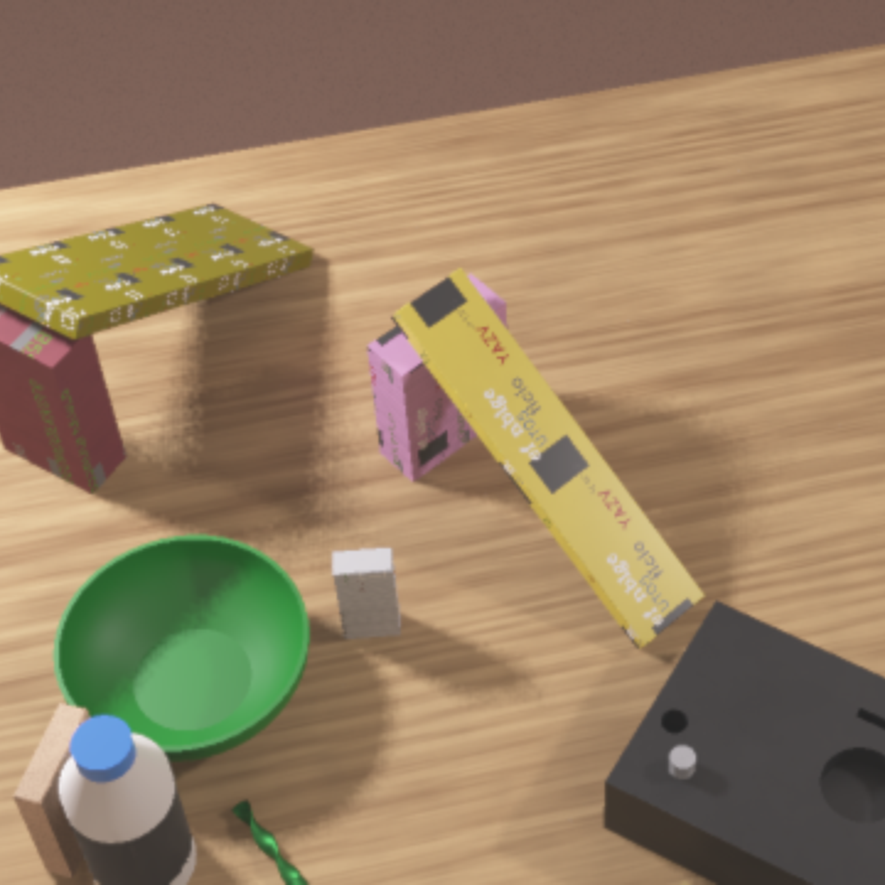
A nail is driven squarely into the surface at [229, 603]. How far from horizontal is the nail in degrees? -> 55 deg.
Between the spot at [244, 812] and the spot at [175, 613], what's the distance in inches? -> 5.4 inches.
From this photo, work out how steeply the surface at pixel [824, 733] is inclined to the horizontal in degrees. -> 0 deg.
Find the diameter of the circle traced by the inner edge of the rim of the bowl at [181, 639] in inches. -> 5.3 inches.
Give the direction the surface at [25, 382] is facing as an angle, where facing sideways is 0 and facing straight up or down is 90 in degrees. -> 0 deg.
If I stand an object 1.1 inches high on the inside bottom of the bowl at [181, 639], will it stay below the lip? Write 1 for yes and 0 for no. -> 1
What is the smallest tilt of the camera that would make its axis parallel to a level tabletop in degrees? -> 53 deg.
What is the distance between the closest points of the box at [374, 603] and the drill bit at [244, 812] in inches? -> 4.5 inches.
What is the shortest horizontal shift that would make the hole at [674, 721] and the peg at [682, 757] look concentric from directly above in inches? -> 1.1 inches.
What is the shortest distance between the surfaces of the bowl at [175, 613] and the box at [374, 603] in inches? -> 0.7 inches.
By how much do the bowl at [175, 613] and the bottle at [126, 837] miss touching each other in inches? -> 0.6 inches.
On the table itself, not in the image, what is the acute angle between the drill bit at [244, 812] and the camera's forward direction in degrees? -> 31 deg.
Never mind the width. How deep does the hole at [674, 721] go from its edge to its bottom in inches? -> 0.7 inches.
